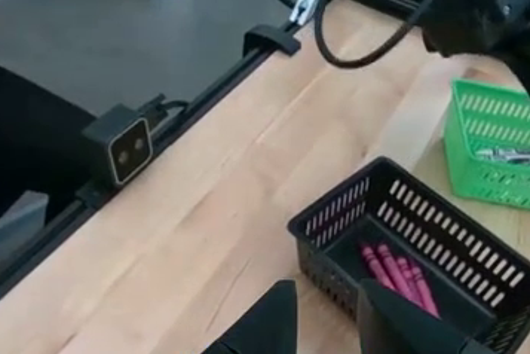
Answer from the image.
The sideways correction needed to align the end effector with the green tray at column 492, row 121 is 19.5 cm to the right.
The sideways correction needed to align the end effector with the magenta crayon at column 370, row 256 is 5.1 cm to the right.
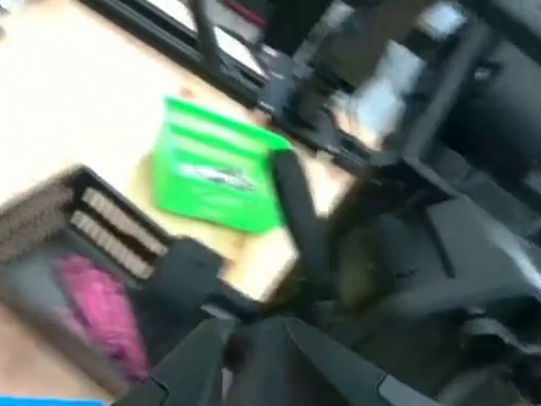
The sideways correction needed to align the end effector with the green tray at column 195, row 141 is 3.3 cm to the left.
